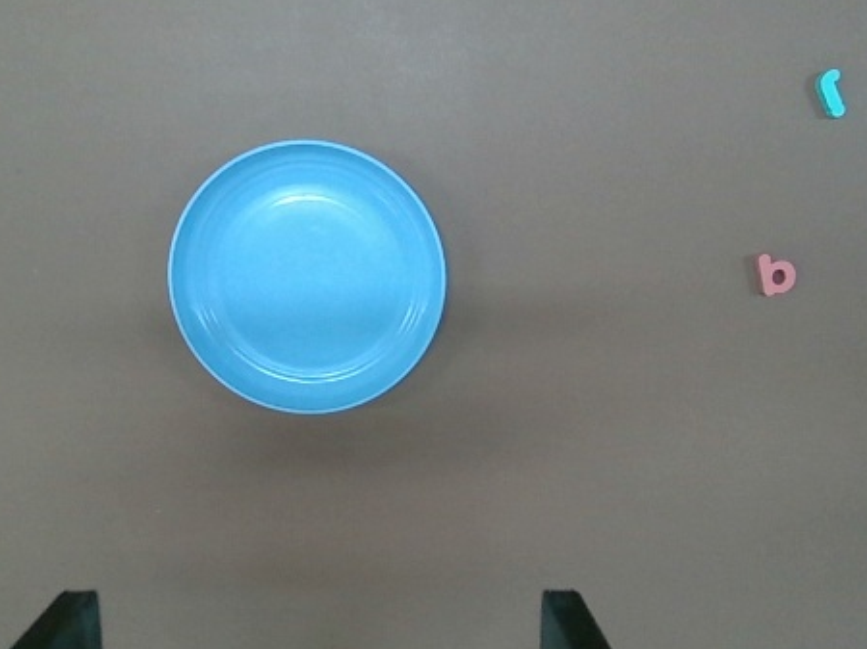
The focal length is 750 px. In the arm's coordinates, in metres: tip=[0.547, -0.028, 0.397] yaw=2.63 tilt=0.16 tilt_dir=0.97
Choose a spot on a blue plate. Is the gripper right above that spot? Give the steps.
Blue plate: pixel (307, 268)
Going straight down, the gripper lands at: (362, 277)
Offset right in the picture ≈ -0.041 m
Offset up in the picture ≈ 0.007 m
Picture right, in the arm's axes = (cos(yaw), sin(yaw)) = (cos(2.63), sin(2.63)) = (-0.872, 0.490)
Picture up, in the arm's axes = (-sin(yaw), cos(yaw)) = (-0.490, -0.872)
Move = offset right × picture right + offset up × picture up = -0.041 × (-0.872, 0.490) + 0.007 × (-0.490, -0.872) = (0.032, -0.026) m
Goal = tip + move = (0.547, -0.028) + (0.032, -0.026) = (0.579, -0.054) m
Length of the move = √(0.032² + (-0.026)²) = 0.041 m
Lined up (within 0.02 m)? 0.041 ≥ 0.02, so no
